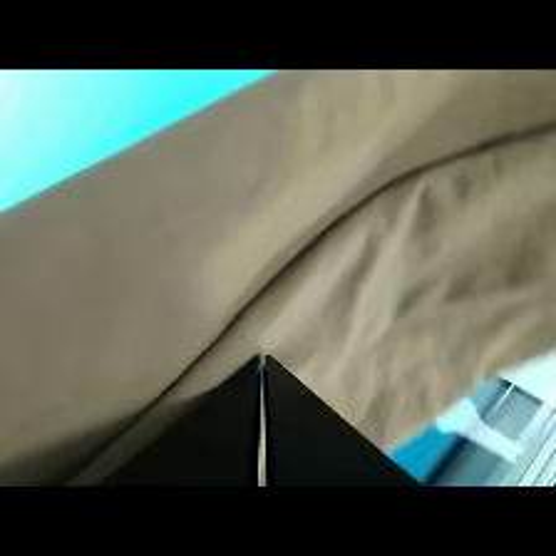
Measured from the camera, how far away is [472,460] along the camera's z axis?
443 mm

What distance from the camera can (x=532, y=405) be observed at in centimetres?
48.4

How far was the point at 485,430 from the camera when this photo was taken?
1.460ft

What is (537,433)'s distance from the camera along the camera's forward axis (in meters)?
0.509
